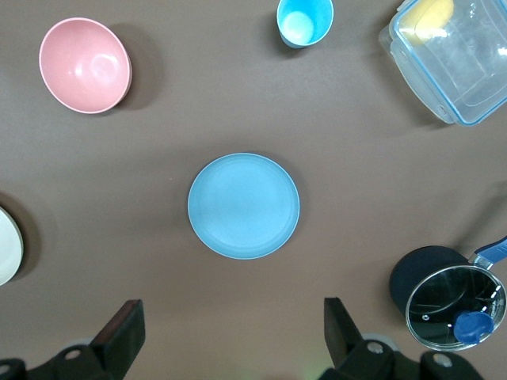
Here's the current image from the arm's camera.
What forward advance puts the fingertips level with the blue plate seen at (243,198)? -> 40.1 cm
